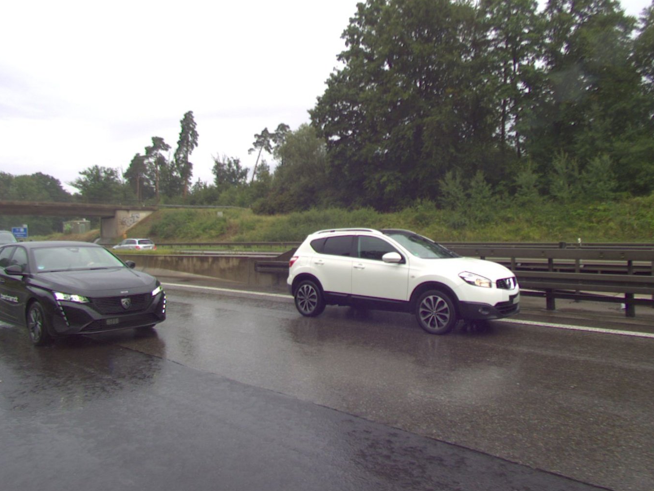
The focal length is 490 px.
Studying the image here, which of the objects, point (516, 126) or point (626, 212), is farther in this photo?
point (516, 126)

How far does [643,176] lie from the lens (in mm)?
38682

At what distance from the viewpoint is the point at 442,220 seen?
1589 inches

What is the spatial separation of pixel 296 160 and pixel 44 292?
5802 cm

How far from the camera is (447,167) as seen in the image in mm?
50132

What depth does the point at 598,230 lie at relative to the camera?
32237 millimetres

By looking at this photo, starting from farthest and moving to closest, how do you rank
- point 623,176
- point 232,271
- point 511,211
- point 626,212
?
point 623,176 → point 511,211 → point 626,212 → point 232,271

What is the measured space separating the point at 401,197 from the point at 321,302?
140ft

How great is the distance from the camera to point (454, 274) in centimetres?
769

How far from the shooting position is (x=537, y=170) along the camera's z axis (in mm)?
43854

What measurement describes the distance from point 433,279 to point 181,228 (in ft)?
203

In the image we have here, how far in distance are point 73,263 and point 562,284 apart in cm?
907

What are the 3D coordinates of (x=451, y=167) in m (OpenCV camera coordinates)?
(13.07, -7.96, 51.08)

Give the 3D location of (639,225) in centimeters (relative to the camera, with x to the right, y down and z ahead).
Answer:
(1965, -125, 3088)

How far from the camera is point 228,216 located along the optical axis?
72.2m

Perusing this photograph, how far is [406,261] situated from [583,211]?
1198 inches

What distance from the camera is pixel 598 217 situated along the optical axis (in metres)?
32.9

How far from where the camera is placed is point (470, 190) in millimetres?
39153

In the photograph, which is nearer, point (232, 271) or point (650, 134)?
point (232, 271)

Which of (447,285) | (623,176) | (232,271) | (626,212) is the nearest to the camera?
(447,285)

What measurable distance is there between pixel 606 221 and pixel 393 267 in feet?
98.9

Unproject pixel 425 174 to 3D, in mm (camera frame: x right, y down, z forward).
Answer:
(9648, -6762, 47658)

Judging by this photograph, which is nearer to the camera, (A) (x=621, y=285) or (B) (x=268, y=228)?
(A) (x=621, y=285)
